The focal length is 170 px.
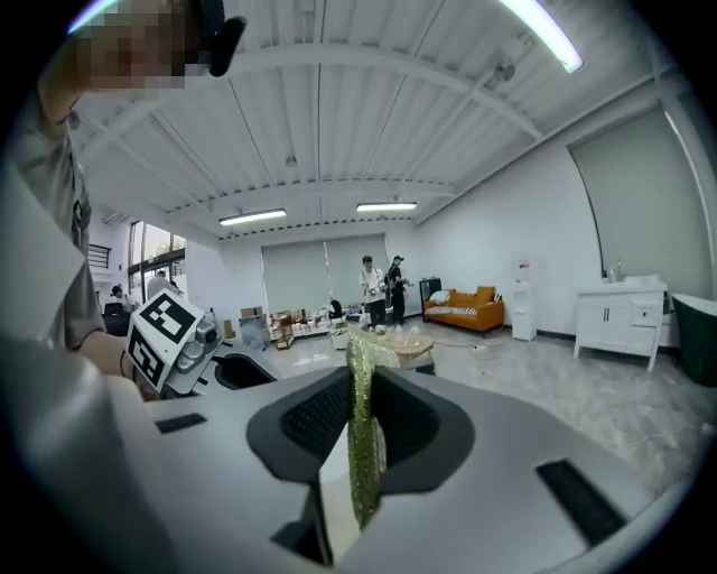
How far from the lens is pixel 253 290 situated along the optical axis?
4103 millimetres

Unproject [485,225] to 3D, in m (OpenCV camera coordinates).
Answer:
(2.343, -1.127, 2.726)

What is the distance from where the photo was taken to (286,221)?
3.817 metres

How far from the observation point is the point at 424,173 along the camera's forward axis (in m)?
2.542

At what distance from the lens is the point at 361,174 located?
8.061 ft

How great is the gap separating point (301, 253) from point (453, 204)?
4051 millimetres

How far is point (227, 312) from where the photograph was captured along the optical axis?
385.1 centimetres

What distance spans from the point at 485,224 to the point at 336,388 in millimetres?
3724

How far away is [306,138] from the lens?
155.1 cm

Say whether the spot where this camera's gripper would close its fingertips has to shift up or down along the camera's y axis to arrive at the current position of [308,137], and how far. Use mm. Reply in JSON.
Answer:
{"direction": "up", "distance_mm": 1751}

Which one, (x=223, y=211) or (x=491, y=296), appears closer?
(x=223, y=211)

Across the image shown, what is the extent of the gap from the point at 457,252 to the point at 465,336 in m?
1.910

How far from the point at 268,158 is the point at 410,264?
4.353 m

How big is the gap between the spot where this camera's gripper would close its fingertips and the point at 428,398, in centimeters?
5.4

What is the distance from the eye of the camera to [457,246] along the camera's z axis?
138.96 inches

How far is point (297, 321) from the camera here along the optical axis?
4.384m

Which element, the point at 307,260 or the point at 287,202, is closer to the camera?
the point at 287,202

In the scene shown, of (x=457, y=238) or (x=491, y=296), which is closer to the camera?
(x=491, y=296)

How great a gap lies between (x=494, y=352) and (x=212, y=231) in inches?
241.98

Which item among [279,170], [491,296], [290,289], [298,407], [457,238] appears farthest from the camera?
[290,289]

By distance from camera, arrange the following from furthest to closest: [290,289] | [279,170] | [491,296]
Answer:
[290,289]
[491,296]
[279,170]

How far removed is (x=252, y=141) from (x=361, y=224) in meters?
3.598

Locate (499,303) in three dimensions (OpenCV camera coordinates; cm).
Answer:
(246.7, 32.7, 258.0)

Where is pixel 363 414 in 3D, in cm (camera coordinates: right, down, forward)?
(0.1, 7.9, 9.0)

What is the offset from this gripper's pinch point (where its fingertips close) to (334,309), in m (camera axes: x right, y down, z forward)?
(-0.753, 0.624, 4.455)

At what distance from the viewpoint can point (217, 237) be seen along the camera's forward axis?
368.5cm

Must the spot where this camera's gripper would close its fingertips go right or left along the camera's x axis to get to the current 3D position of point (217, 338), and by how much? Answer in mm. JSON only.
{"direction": "left", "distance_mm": 182}
